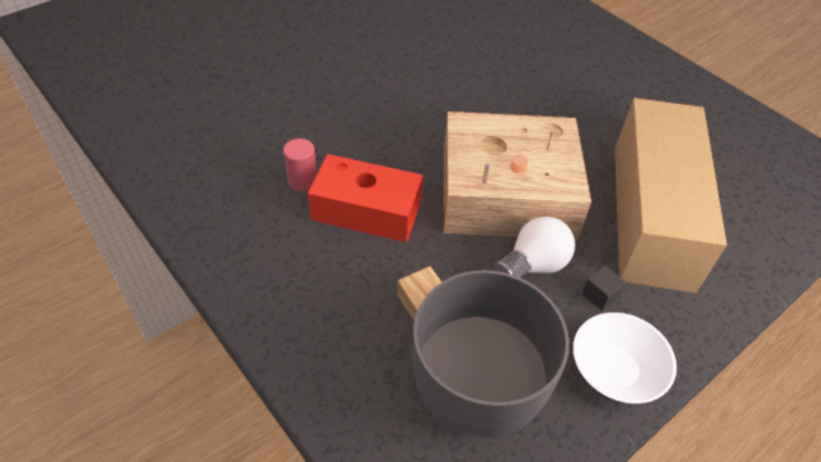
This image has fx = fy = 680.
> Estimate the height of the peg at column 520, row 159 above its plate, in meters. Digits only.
0.012
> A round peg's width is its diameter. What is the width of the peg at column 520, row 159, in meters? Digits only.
0.017
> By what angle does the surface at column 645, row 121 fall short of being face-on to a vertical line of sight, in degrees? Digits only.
0
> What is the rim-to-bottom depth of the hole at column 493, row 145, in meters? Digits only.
0.011
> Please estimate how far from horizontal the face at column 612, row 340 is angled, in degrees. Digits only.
40
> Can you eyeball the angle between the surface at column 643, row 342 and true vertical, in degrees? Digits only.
48
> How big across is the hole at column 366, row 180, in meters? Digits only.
0.022
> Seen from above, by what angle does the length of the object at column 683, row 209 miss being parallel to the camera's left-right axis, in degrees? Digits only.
80
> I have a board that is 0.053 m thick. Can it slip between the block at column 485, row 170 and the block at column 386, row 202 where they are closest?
no
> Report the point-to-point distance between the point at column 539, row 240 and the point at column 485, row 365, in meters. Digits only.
0.132
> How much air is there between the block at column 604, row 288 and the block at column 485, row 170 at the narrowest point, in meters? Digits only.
0.055
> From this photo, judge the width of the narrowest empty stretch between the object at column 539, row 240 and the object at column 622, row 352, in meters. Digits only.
0.061
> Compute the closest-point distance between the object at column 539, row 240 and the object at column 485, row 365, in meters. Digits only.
0.026
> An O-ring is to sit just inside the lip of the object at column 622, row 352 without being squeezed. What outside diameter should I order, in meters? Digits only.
0.087
